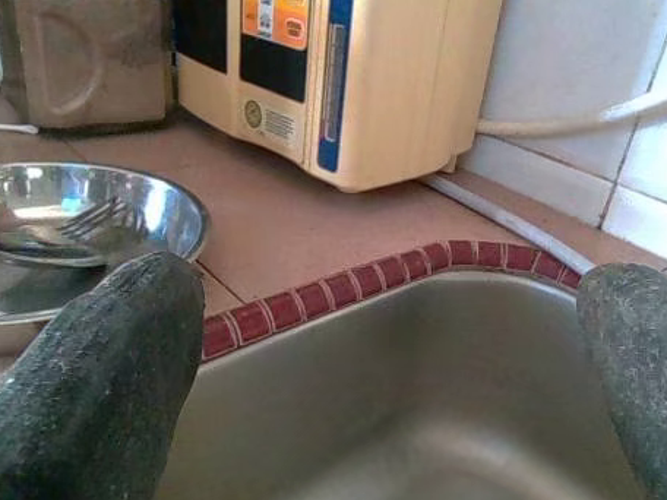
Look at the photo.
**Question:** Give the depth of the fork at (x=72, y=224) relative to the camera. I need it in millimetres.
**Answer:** The camera is 318 mm from the fork at (x=72, y=224).

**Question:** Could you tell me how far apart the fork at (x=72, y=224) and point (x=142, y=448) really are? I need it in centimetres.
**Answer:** Estimated: 27.3 cm.

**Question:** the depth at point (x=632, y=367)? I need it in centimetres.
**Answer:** Depth: 7.8 cm.

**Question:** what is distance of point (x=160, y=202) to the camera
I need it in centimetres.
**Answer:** 32.0 cm from the camera.

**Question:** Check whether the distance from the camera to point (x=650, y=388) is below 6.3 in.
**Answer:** yes

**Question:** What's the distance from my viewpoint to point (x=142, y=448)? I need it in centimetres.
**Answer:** Somewhere near 7.3 cm.

